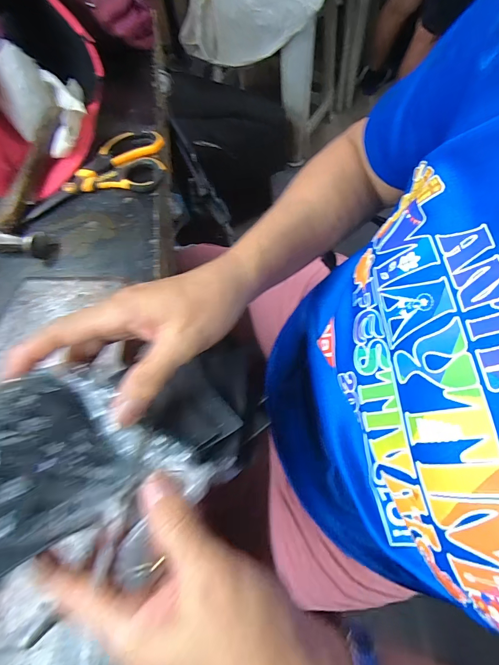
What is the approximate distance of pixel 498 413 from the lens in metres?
0.16

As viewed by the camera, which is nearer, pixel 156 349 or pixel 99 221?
pixel 156 349

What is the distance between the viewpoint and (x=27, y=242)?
0.37 metres

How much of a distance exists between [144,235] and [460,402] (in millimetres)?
349

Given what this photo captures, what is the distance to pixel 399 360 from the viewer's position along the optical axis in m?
0.20

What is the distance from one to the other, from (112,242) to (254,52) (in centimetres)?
83.5

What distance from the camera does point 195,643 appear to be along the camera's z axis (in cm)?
18.6

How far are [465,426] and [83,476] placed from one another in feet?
0.65

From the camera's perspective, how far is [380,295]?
211 millimetres

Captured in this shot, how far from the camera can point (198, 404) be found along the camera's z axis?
25.7 centimetres

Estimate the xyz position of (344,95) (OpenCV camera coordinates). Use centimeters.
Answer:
(40.0, -99.8, 125.1)

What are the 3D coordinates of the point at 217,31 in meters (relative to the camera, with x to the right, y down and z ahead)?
(-0.088, -0.845, 0.840)

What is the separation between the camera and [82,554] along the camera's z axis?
0.757 feet

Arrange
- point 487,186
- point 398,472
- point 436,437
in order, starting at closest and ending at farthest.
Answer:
point 487,186
point 436,437
point 398,472

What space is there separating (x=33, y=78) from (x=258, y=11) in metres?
0.73

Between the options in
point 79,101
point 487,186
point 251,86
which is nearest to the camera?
point 487,186

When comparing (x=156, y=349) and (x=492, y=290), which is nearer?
(x=492, y=290)

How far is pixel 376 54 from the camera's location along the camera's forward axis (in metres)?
1.18

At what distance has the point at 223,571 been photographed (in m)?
0.20

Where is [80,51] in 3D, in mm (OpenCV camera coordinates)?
(-211, -357, 402)

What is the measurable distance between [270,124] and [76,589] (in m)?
1.07

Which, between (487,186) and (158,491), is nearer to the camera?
(487,186)

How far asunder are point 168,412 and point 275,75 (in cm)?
183.4
